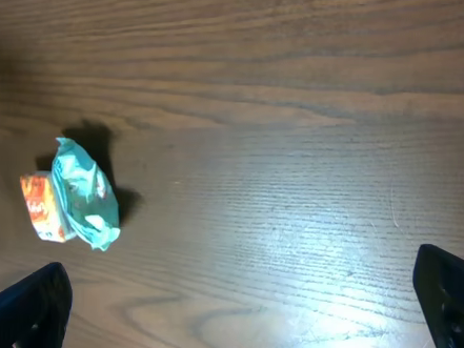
Operator: Would the NumPy slice img[:, :img.shape[1] // 2] include the orange patterned packet located at 53,230?
Robot: yes
Operator: Seen from the camera, would moving leftward make the gripper's sideways miss of the pale green packet located at 83,189 worse?
Robot: no
